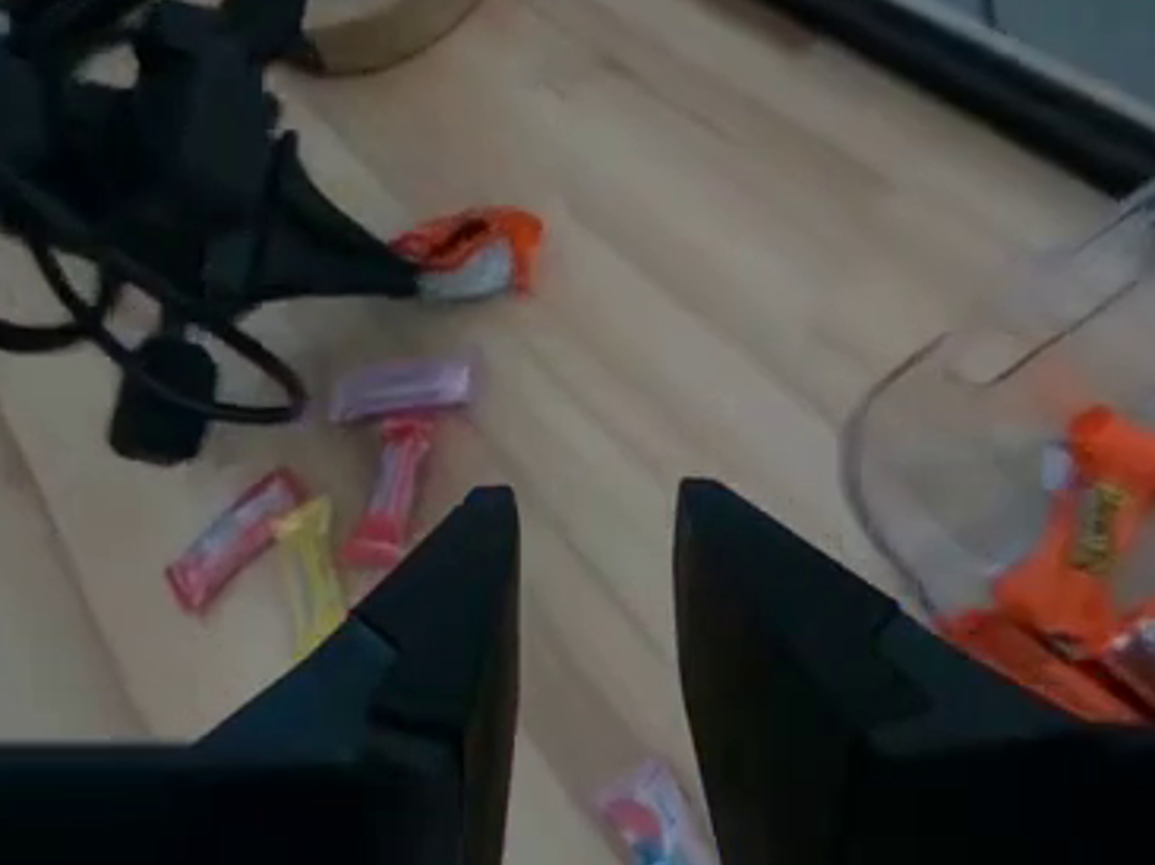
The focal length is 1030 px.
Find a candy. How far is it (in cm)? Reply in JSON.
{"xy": [235, 538], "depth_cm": 39.3}
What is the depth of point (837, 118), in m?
0.416
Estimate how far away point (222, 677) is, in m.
0.372
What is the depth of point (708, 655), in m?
0.087
